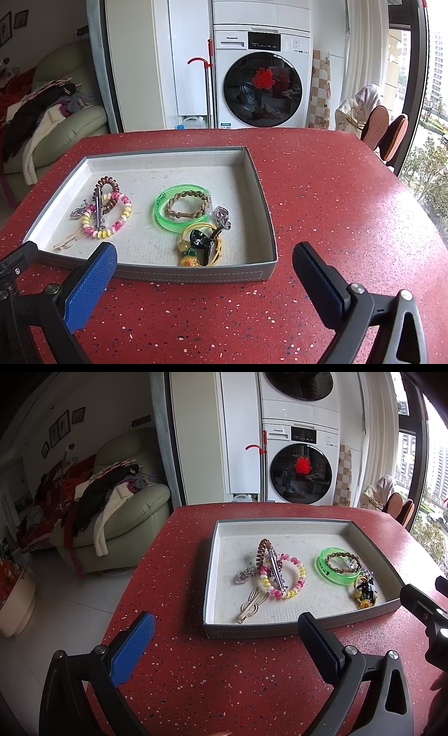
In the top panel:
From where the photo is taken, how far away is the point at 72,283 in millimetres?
57

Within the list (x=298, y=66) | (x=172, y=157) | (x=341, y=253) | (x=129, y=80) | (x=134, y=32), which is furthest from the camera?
(x=298, y=66)

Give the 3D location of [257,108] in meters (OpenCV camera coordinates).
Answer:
(0.218, -0.460, 1.252)

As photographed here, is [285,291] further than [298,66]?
No

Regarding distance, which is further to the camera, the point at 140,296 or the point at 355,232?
the point at 355,232

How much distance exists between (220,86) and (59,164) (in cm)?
103.2

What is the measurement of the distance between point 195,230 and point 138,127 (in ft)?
3.381

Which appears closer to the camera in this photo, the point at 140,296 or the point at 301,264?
the point at 301,264

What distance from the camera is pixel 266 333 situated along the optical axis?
142 mm

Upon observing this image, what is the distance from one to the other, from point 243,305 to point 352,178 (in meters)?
0.292

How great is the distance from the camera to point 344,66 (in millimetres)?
1159

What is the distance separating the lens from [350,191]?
0.295 meters

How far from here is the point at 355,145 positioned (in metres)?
0.428

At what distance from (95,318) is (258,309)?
0.509 ft

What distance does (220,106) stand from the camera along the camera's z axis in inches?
49.31

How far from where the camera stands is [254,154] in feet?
1.253

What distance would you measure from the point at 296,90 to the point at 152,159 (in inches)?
45.14

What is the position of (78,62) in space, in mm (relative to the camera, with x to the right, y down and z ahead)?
(-1026, -884, 1048)

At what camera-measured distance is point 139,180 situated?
0.309 m

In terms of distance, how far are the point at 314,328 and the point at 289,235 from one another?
11.3cm

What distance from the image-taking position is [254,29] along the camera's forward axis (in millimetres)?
951

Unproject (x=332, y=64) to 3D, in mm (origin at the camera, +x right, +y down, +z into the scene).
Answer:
(790, -822, 1146)

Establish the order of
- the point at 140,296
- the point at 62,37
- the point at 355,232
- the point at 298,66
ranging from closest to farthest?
1. the point at 140,296
2. the point at 355,232
3. the point at 298,66
4. the point at 62,37
